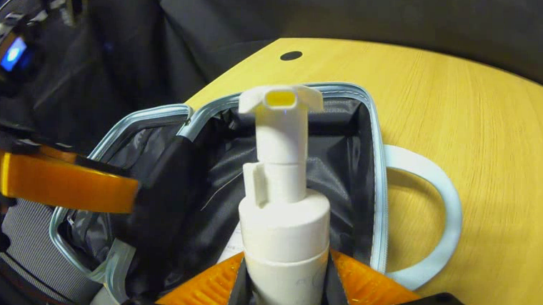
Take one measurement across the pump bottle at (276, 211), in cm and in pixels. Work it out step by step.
Physical size ≈ 3.9 cm
Endpoints: (238, 211), (330, 211)
Size in the image = 330 − 238 = 92 px
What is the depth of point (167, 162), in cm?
23.8
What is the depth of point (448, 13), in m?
0.32
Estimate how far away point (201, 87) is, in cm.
102.7
